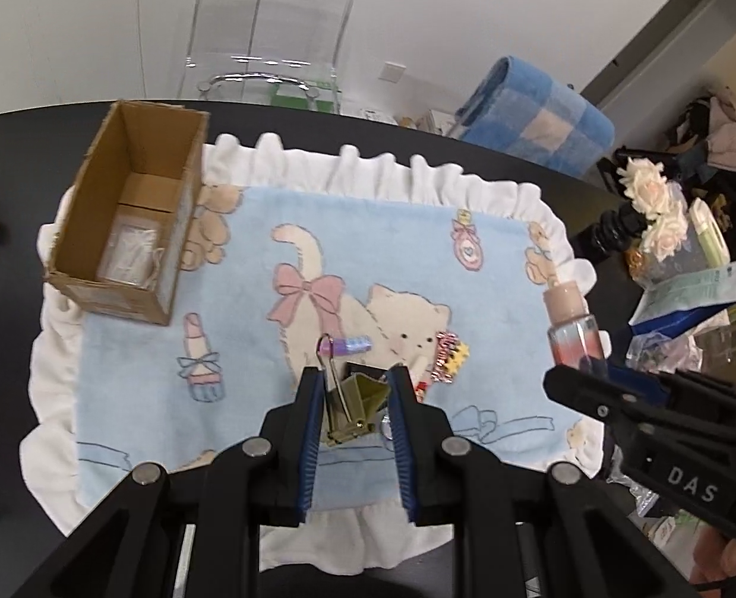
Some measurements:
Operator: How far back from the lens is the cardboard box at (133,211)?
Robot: That's 36.3 cm.
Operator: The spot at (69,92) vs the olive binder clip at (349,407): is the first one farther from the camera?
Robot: yes
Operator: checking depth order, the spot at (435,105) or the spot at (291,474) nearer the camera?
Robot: The closer one is the spot at (291,474).
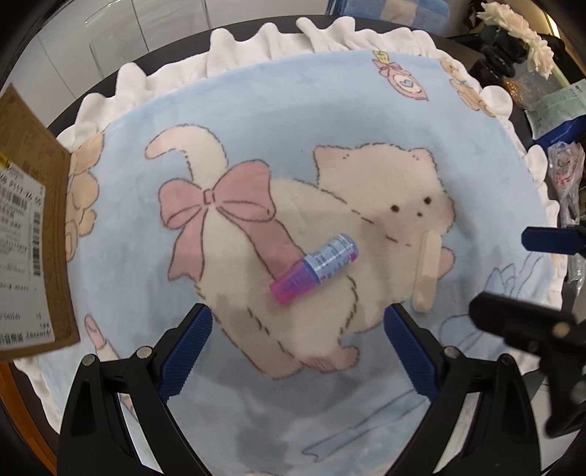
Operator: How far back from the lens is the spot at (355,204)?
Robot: That's 15.6 cm.
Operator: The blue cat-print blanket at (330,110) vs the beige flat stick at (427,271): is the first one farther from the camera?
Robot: yes
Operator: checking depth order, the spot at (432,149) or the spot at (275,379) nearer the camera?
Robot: The closer one is the spot at (275,379).
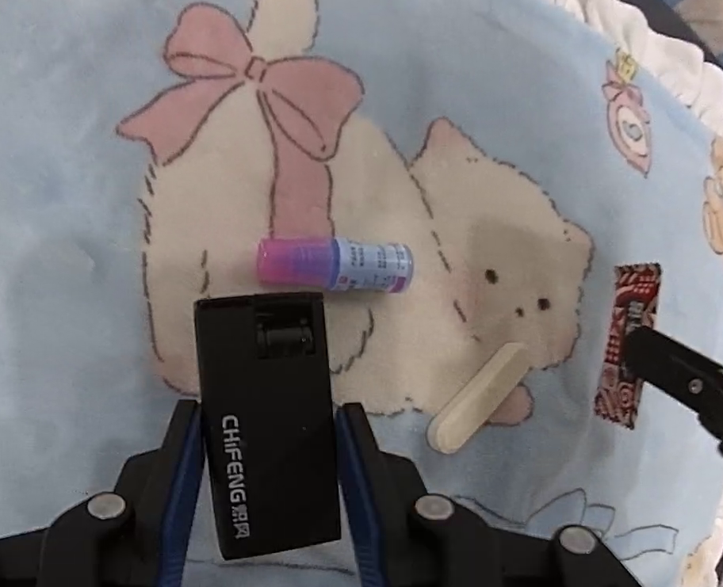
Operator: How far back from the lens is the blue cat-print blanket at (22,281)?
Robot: That's 13.5 cm.
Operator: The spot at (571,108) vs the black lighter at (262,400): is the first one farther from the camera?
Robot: yes
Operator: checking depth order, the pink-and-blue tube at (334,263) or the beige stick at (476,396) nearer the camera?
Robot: The closer one is the pink-and-blue tube.
